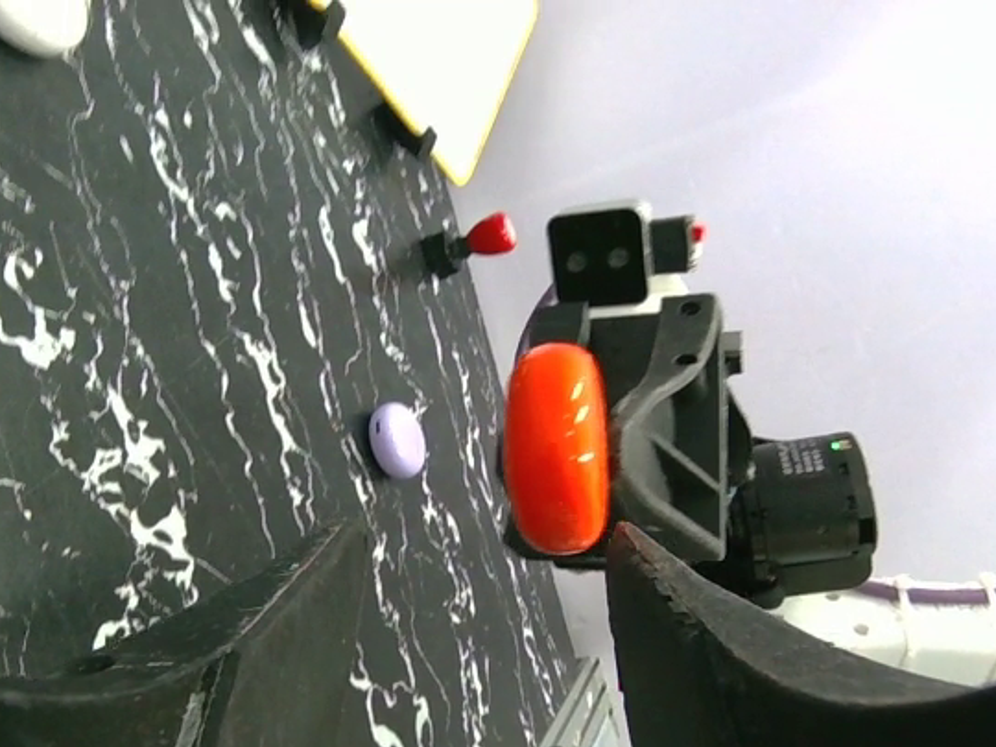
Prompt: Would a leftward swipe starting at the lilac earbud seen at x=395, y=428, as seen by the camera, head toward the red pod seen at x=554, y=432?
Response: No

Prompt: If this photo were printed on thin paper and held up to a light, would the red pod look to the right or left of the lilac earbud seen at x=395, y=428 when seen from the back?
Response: Left

